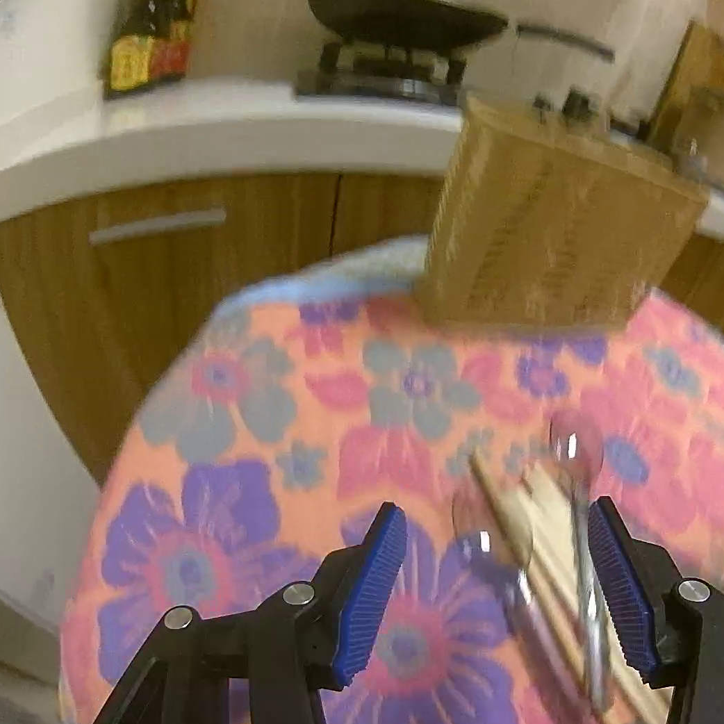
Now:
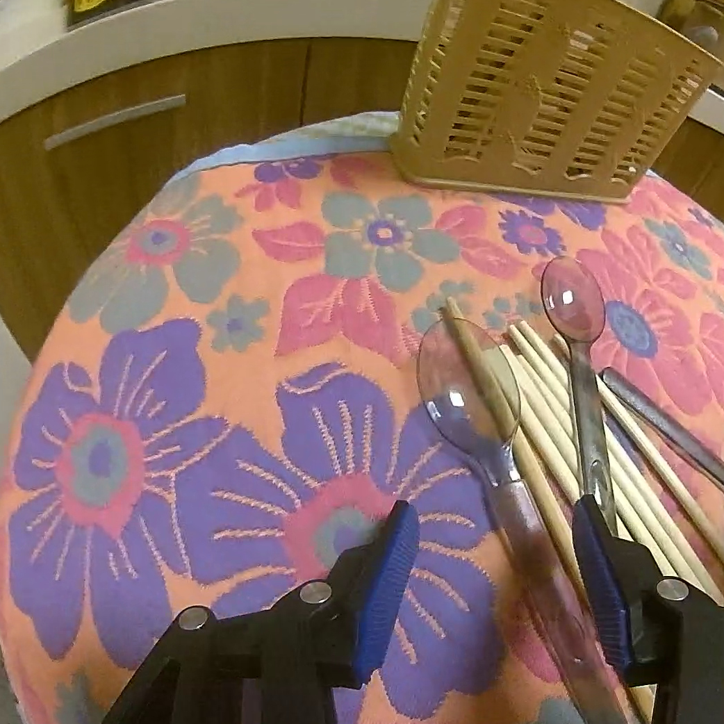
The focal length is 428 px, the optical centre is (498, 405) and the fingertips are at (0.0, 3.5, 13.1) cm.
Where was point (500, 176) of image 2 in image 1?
[515, 319]
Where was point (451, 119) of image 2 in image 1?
[472, 273]
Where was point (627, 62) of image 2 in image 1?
[624, 210]
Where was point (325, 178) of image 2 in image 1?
[363, 324]
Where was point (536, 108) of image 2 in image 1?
[546, 257]
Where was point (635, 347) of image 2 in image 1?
[630, 476]
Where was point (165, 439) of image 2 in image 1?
[247, 558]
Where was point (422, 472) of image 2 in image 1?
[458, 595]
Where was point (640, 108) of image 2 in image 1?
[637, 247]
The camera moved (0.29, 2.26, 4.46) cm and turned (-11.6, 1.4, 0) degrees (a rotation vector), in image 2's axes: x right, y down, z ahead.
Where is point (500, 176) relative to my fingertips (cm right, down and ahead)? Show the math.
Same point in image 1: (515, 319)
Lens distortion: too large to triangulate
Estimated depth ≈ 23.8 cm
Right of the camera ≈ 0.1 cm
Down from the camera ≈ -14.2 cm
From the fingertips = (right, down, depth) − fingertips = (0.1, -14.2, 23.8) − (0.0, 3.5, 13.1) = (0.1, -17.7, 10.7) cm
If I closed now, would that point be between the fingertips? no
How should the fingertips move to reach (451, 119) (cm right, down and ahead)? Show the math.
Same point in image 1: (472, 273)
Lens distortion: too large to triangulate
Estimated depth ≈ 19.5 cm
Right of the camera ≈ -2.6 cm
Down from the camera ≈ -15.6 cm
From the fingertips = (right, down, depth) − fingertips = (-2.6, -15.6, 19.5) − (0.0, 3.5, 13.1) = (-2.6, -19.1, 6.4) cm
If I closed now, would that point be between the fingertips? no
